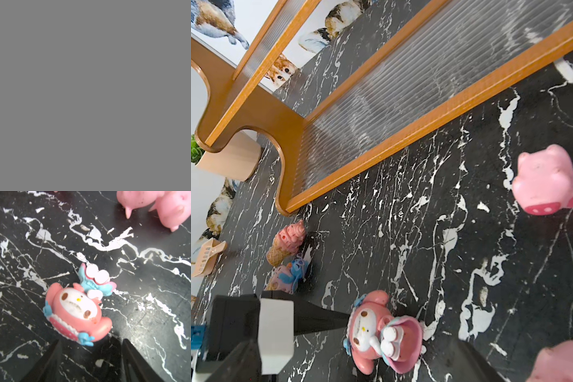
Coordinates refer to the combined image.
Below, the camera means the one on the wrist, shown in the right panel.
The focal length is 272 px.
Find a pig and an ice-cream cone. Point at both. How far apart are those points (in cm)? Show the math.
Pig: pixel (545, 181), depth: about 16.3 cm
Ice-cream cone: pixel (286, 241), depth: about 37.9 cm
Difference across the image: about 21.9 cm
Depth difference = 37.9 - 16.3 = 21.6 cm
Straight-line distance = sqrt(difference across the image^2 + depth difference^2) = sqrt(21.9^2 + 21.6^2) = 30.8 cm
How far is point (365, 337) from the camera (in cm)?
20.4
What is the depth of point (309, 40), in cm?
70.3
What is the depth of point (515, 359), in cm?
16.6
